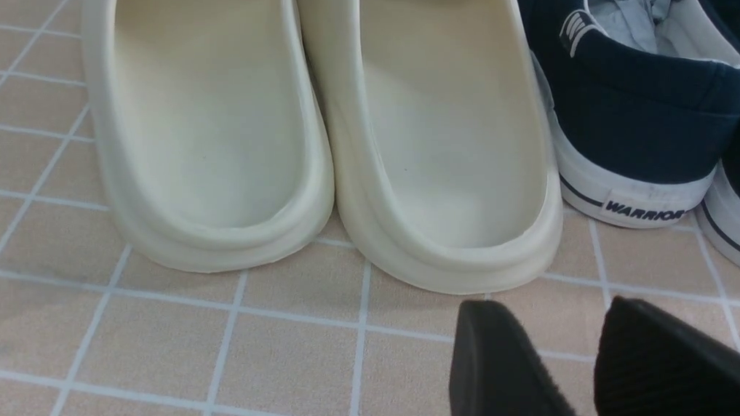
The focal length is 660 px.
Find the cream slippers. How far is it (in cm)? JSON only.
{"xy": [321, 100], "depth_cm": 32.6}
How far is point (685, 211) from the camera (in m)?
0.317
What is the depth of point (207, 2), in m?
0.378
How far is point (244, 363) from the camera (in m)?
0.253
